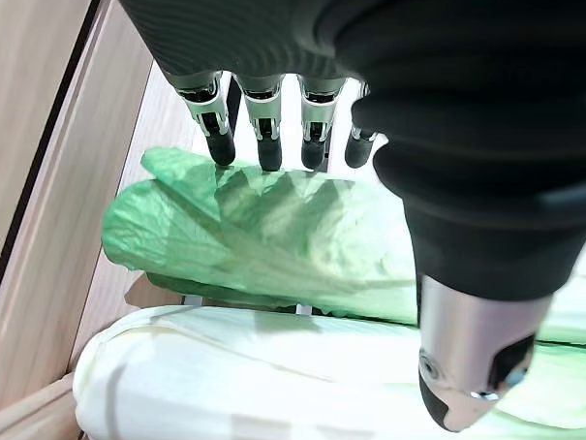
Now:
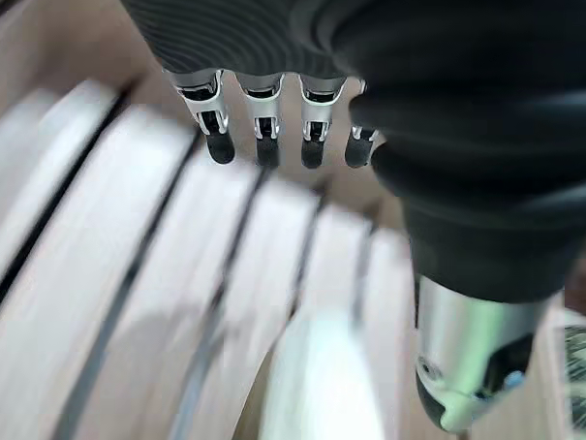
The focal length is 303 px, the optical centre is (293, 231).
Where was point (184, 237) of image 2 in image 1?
hidden
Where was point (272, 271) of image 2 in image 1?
hidden
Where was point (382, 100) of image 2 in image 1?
on the gripper
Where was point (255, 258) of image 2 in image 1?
hidden
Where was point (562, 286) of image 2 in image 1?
on the gripper
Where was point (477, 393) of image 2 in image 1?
on the gripper
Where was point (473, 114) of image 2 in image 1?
on the gripper
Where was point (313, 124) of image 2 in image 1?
on the gripper
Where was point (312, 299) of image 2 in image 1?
hidden
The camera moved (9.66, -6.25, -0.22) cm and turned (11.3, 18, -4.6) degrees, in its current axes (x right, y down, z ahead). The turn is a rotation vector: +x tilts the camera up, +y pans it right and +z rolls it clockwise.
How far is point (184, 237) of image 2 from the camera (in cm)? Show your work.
Same point in image 1: hidden, so can't triangulate
Depth ≈ 30.0 cm
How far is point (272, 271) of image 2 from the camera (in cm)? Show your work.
Same point in image 1: hidden, so can't triangulate
Depth ≈ 33.2 cm
